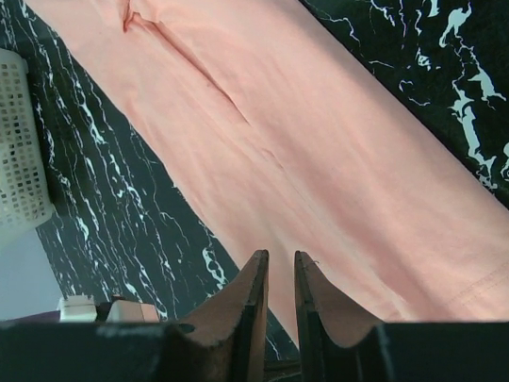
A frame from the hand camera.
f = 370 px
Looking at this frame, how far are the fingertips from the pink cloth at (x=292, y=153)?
15.8 cm.
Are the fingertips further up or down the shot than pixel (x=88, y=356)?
Up.
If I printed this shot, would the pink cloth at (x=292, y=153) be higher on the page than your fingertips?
Yes.
